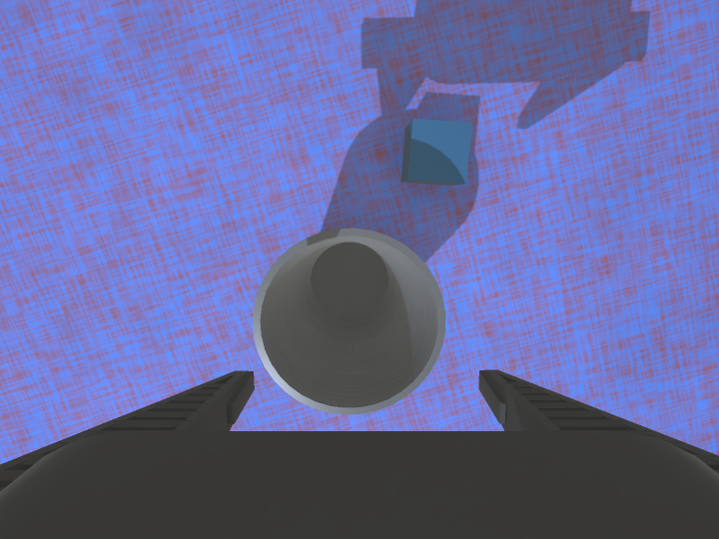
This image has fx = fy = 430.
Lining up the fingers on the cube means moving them 4 cm right and 7 cm up.
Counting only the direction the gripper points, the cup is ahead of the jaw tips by 13 cm.
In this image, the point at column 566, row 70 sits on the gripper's right.
